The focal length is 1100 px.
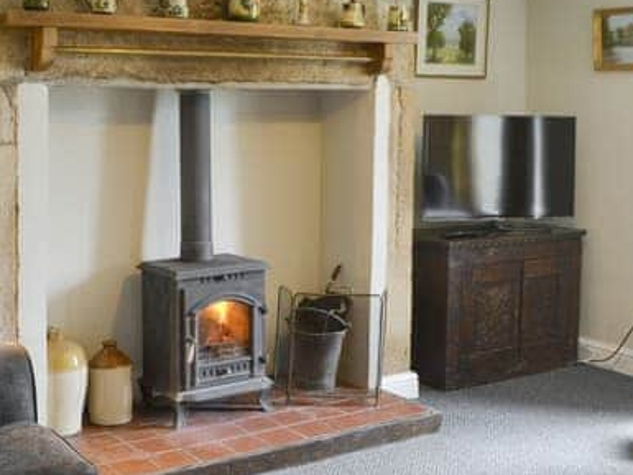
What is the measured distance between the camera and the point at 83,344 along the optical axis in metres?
4.63

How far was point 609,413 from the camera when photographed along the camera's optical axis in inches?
200

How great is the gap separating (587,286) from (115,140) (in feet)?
9.02

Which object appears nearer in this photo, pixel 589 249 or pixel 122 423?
pixel 122 423

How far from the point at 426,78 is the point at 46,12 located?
2406 millimetres

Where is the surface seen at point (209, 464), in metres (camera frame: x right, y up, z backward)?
(-0.39, -0.83, -4.04)

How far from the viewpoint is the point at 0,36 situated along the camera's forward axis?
13.1 feet

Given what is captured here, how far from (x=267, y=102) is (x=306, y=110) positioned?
0.75ft

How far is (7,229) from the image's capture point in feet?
13.4

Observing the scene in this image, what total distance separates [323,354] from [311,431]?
1.74ft

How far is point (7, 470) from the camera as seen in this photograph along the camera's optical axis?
2.81 metres

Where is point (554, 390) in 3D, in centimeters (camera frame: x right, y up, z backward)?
(117, -75, -544)

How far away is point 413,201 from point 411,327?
0.63 meters

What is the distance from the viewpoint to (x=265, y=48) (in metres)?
4.55

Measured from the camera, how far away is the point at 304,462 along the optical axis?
170 inches

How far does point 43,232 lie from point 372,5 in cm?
180

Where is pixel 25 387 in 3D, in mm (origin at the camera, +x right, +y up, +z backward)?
(-877, -451, -3299)

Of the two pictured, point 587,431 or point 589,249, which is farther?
point 589,249

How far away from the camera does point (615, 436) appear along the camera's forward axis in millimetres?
4739

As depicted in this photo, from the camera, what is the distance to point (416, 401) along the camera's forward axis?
507 cm

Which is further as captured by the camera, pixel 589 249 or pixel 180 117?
pixel 589 249
